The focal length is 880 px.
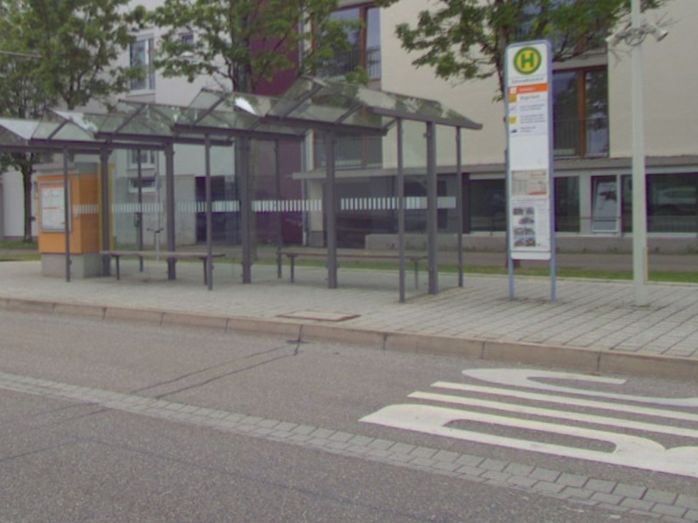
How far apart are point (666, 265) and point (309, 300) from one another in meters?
11.2

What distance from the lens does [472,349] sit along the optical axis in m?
8.78

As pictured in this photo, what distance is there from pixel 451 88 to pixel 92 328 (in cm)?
1830

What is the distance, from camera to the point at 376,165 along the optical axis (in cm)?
2845

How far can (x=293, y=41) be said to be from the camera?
24258mm

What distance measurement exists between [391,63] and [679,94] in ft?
25.8

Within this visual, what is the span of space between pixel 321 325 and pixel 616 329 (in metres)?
2.82

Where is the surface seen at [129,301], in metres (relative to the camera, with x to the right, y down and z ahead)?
(-2.97, 0.55, 11.77)

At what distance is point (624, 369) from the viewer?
8.15 metres

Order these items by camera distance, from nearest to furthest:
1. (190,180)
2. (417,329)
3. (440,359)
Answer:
1. (440,359)
2. (417,329)
3. (190,180)

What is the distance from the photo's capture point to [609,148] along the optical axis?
25028mm

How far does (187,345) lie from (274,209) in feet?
13.9

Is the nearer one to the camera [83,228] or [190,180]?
[83,228]

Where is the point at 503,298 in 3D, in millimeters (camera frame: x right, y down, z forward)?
(1831, 435, 11721)

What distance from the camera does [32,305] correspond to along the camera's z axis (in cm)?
1184

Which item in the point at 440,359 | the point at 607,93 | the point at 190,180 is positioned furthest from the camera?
the point at 190,180

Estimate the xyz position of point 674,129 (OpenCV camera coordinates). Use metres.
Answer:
(7.89, -3.26, 24.29)

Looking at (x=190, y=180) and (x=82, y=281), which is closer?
(x=82, y=281)

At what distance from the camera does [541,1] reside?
59.7ft

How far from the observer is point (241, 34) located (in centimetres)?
2263

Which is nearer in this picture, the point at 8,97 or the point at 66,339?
the point at 66,339

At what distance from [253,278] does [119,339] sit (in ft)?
13.9

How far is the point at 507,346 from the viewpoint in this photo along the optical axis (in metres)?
8.68
